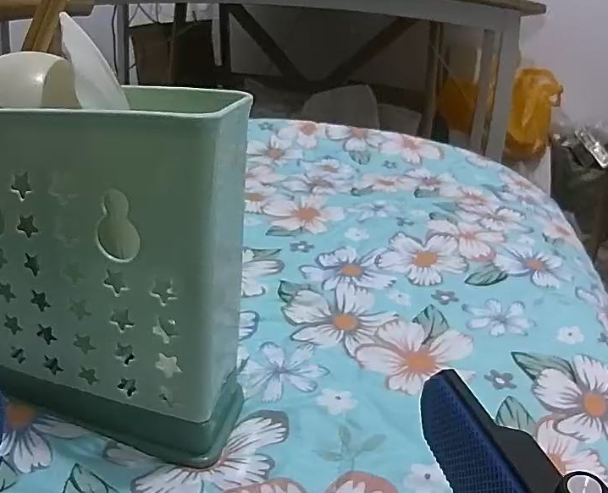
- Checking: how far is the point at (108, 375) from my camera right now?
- roughly 7.6 inches
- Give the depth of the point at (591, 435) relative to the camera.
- roughly 8.7 inches
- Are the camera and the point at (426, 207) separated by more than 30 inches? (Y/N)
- N
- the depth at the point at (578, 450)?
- roughly 8.3 inches
